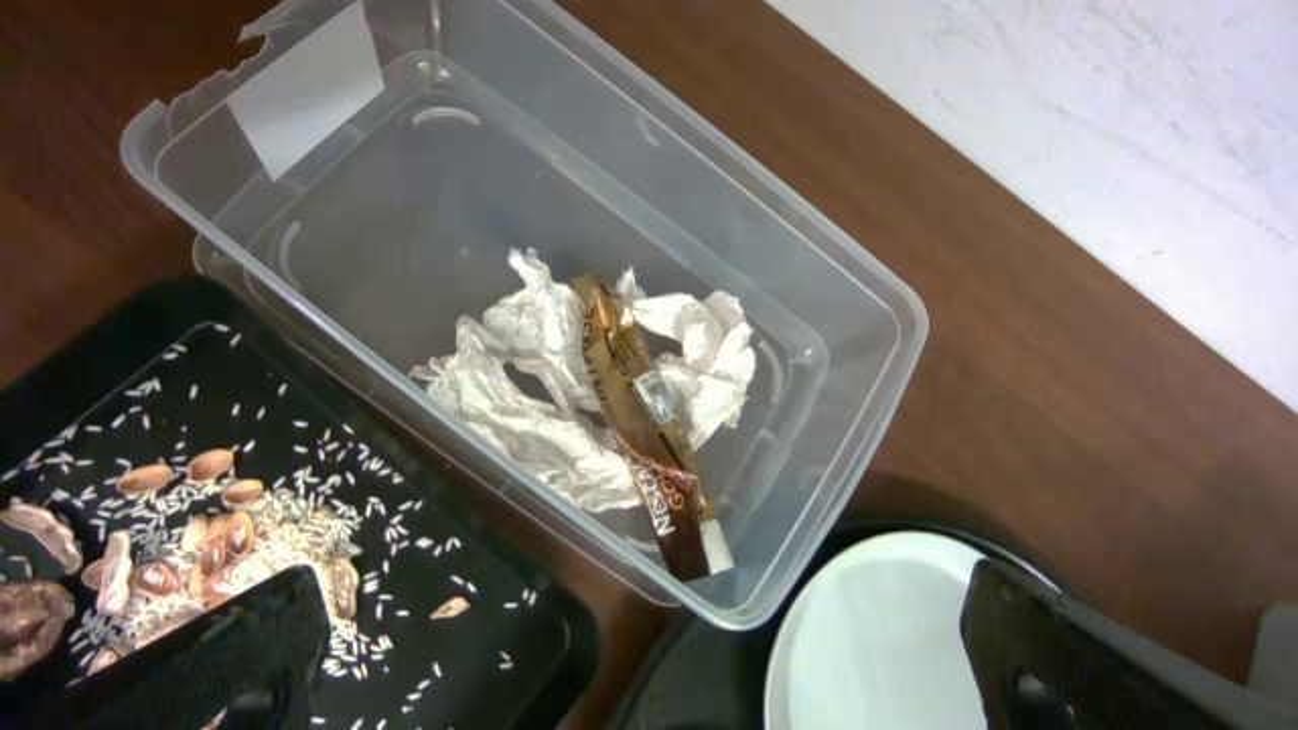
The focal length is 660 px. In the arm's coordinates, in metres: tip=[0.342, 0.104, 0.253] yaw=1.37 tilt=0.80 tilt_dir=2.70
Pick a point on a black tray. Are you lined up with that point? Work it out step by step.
Black tray: pixel (183, 335)
Going straight down, the gripper lands at: (521, 581)
Offset right in the picture ~ -0.177 m
Offset up in the picture ~ 0.115 m
Picture right, in the arm's axes = (cos(yaw), sin(yaw)) = (cos(1.37), sin(1.37)) = (0.199, 0.980)
Picture up, in the arm's axes = (-sin(yaw), cos(yaw)) = (-0.980, 0.199)
Move = offset right * picture right + offset up * picture up = -0.177 * (0.199, 0.980) + 0.115 * (-0.980, 0.199) = (-0.148, -0.151) m
Goal = tip + move = (0.342, 0.104) + (-0.148, -0.151) = (0.194, -0.047) m
Distance to move = sqrt((-0.148)**2 + (-0.151)**2) = 0.211 m
Lined up (within 0.02 m)? 0.211 >= 0.02, so no
